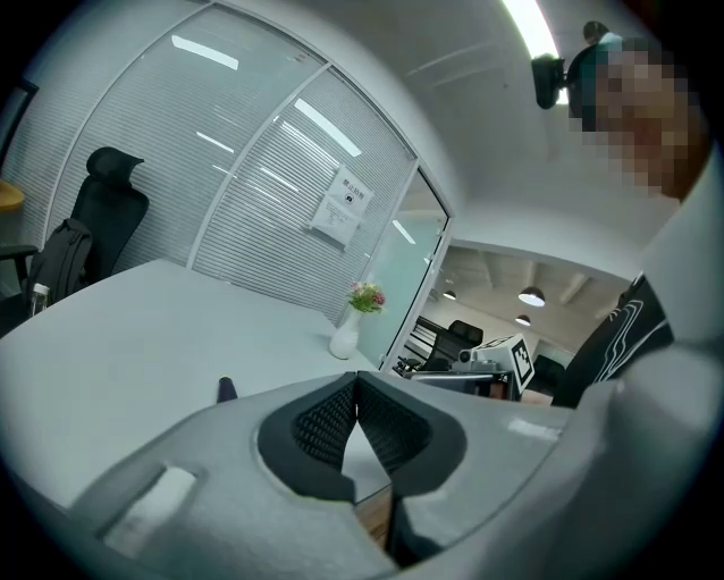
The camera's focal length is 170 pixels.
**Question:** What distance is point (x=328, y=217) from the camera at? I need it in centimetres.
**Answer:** 109.4 cm

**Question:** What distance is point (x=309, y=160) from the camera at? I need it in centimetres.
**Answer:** 90.6 cm

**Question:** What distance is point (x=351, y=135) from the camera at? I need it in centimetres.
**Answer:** 99.8 cm

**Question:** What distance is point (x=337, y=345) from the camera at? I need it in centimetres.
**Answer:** 64.2 cm

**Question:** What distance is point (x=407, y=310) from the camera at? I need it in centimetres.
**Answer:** 204.5 cm

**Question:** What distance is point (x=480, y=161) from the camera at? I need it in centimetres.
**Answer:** 198.0 cm

